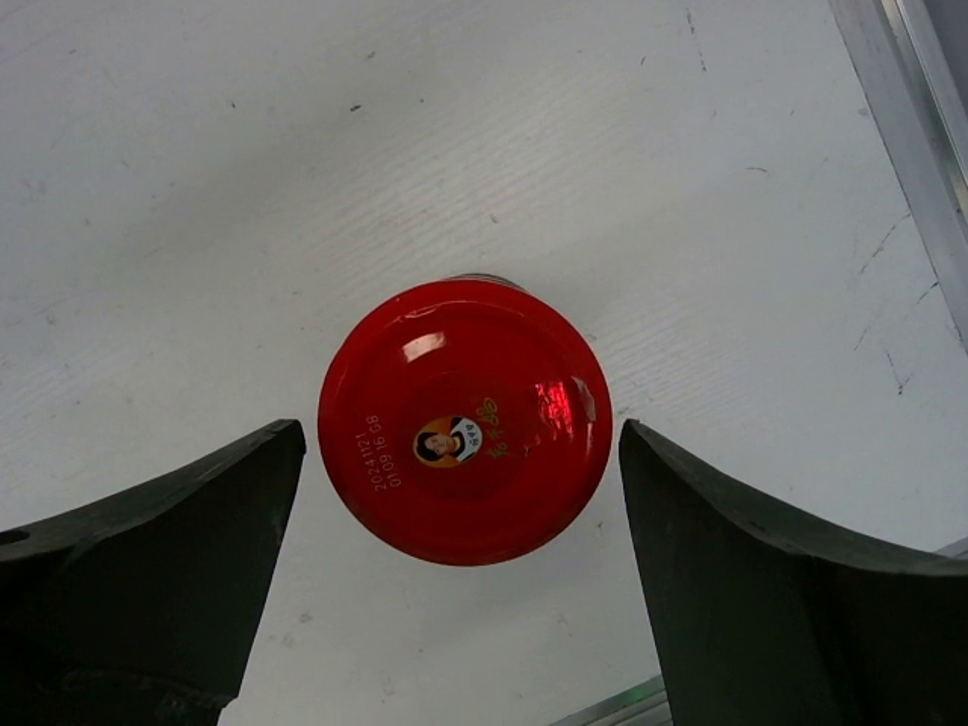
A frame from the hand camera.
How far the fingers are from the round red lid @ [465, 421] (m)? 0.022 m
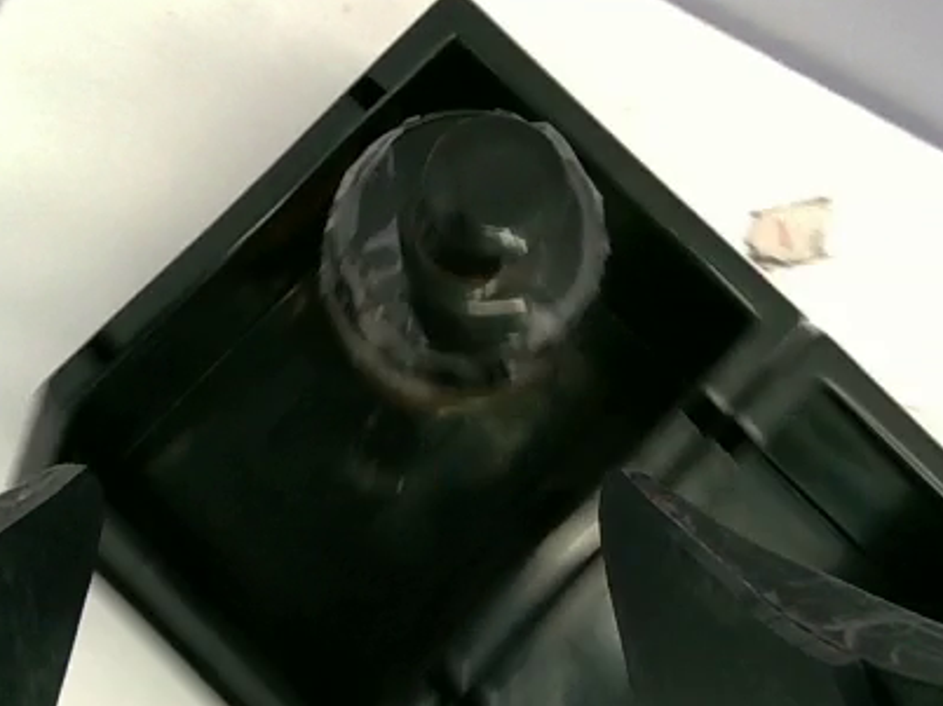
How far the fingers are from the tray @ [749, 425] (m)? 0.123 m
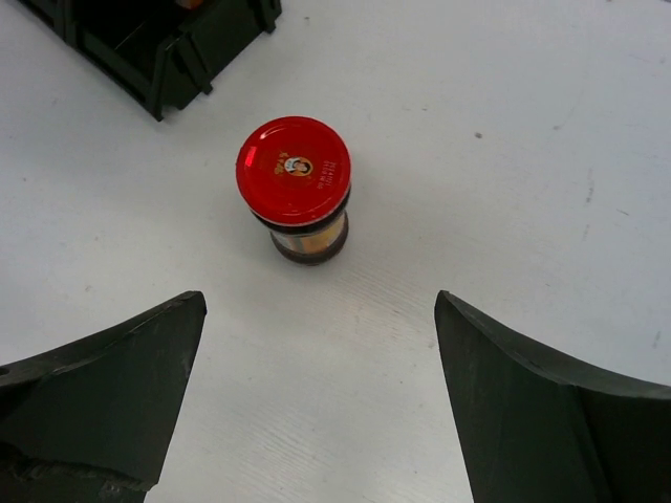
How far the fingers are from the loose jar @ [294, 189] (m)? 0.098 m
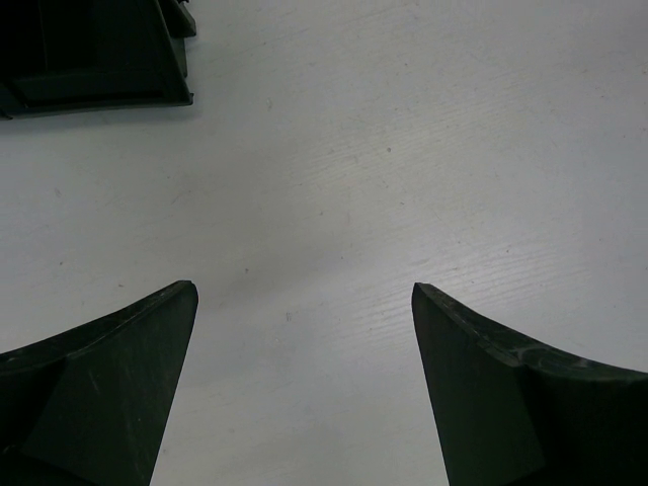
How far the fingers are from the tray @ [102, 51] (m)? 0.246 m
